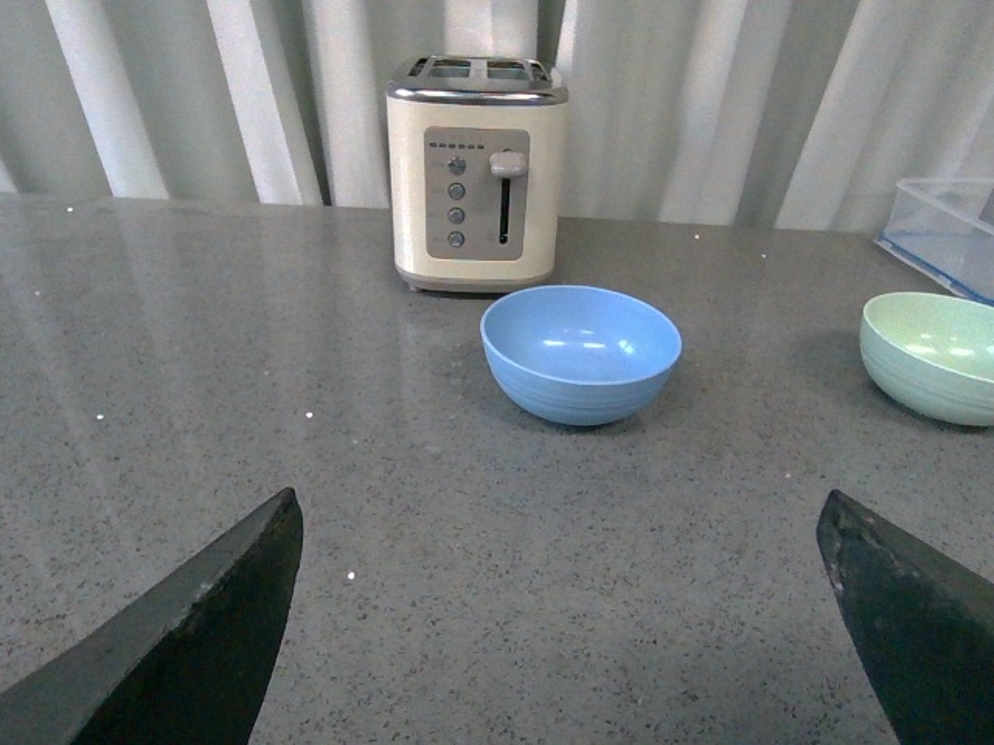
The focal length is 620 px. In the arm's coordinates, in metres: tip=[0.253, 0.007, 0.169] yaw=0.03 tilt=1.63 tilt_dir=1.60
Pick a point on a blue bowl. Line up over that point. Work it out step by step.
Blue bowl: at (578, 351)
Where the gripper would land: below the image
Error right in the image ≈ 0.061 m
Error up in the image ≈ 0.365 m
Image right, in the arm's axes = (cos(yaw), sin(yaw)) = (cos(0.03), sin(0.03)) = (1.000, 0.030)
Image up, in the arm's axes = (-sin(yaw), cos(yaw)) = (-0.030, 1.000)
Move = error right × image right + error up × image up = 0.061 × (1.000, 0.030) + 0.365 × (-0.030, 1.000) = (0.050, 0.367) m
New position = tip + move = (0.253, 0.007) + (0.050, 0.367) = (0.303, 0.374) m
Length of the move = √(0.050² + 0.367²) = 0.370 m
Lined up before the move (within 0.02 m)? 0.370 ≥ 0.02, so no
